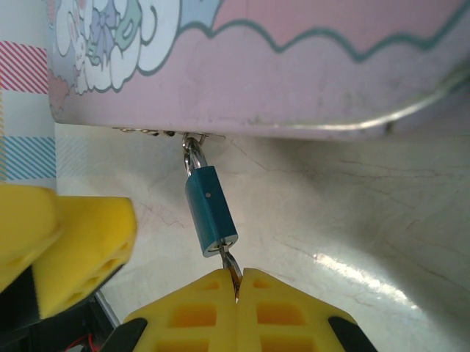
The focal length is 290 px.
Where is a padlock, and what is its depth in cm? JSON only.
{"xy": [216, 230], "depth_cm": 8.6}
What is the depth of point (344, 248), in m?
0.108
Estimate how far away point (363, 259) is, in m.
0.103
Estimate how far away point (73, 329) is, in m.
0.368
